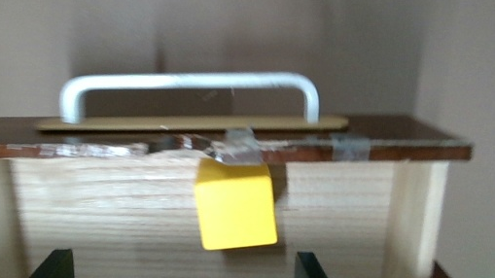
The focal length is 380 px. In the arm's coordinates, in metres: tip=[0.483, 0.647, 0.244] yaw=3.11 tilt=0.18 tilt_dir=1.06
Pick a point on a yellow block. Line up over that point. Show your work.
Yellow block: at (233, 194)
Going straight down, the gripper lands at: (204, 187)
Gap right in the picture ≈ 0.018 m
Gap up in the picture ≈ -0.005 m
Picture right, in the arm's axes = (cos(yaw), sin(yaw)) = (cos(3.11), sin(3.11)) = (-1.000, 0.032)
Picture up, in the arm's axes = (-sin(yaw), cos(yaw)) = (-0.032, -1.000)
Move = gap right × picture right + gap up × picture up = 0.018 × (-1.000, 0.032) + (-0.005) × (-0.032, -1.000) = (-0.018, 0.006) m
Target = tip + move = (0.483, 0.647) + (-0.018, 0.006) = (0.465, 0.653) m
Distance to move = √((-0.018)² + 0.006²) = 0.019 m
Already lined up (within 0.02 m)? 0.019 < 0.02, so yes
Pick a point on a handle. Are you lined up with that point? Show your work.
Handle: at (71, 95)
Going straight down, the gripper lands at: (204, 187)
Gap right in the picture ≈ -0.088 m
Gap up in the picture ≈ 0.054 m
Picture right, in the arm's axes = (cos(yaw), sin(yaw)) = (cos(3.11), sin(3.11)) = (-1.000, 0.032)
Picture up, in the arm's axes = (-sin(yaw), cos(yaw)) = (-0.032, -1.000)
Move = gap right × picture right + gap up × picture up = -0.088 × (-1.000, 0.032) + 0.054 × (-0.032, -1.000) = (0.086, -0.057) m
Target = tip + move = (0.483, 0.647) + (0.086, -0.057) = (0.569, 0.590) m
Distance to move = √(0.086² + (-0.057)²) = 0.103 m
Lined up (within 0.02 m)? 0.103 ≥ 0.02, so no
